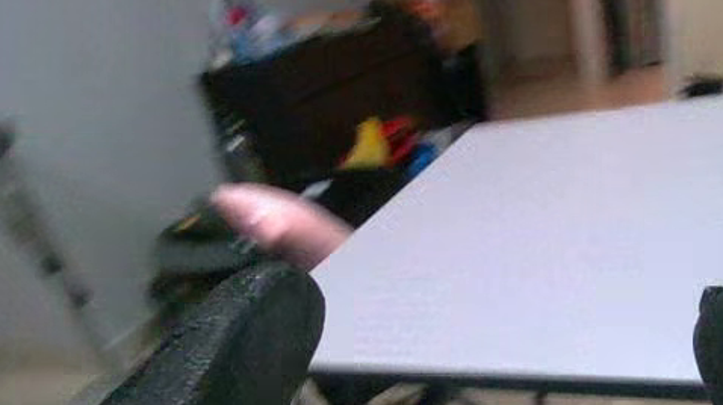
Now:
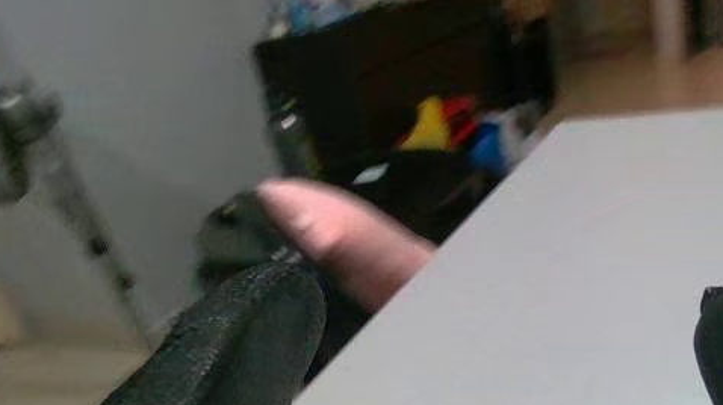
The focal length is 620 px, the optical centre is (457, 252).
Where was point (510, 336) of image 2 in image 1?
[434, 274]
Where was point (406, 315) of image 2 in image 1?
[352, 269]
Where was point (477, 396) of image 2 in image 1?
[408, 312]
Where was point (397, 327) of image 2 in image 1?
[345, 277]
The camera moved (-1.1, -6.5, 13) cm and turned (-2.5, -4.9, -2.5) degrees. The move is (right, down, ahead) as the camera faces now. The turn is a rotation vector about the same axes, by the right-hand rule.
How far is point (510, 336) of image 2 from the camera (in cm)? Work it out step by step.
Match in image 1: (434, 274)
Lens distortion: small
With the camera's turn undone = (434, 274) rotated by (2.5, 4.9, 2.5) degrees = (487, 247)
Shift in y = 247 - 336 = -89 px
Pixels from centre = 247 - 252 = -5 px
Depth = (focal length · move down - pixels from centre · move ahead) / shift = (620 · (-6.5) - (-5) · 13) / (-89) = (-4030 - (-65)) / (-89) = -3965 / (-89) = 44.6 cm
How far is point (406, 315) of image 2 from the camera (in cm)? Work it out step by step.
Match in image 1: (352, 269)
Lens distortion: small
With the camera's turn undone = (352, 269) rotated by (2.5, 4.9, 2.5) degrees = (406, 238)
Shift in y = 238 - 315 = -77 px
Pixels from centre = 238 - 252 = -14 px
Depth = (focal length · move down - pixels from centre · move ahead) / shift = (620 · (-6.5) - (-14) · 13) / (-77) = (-4030 - (-182)) / (-77) = -3848 / (-77) = 50.0 cm
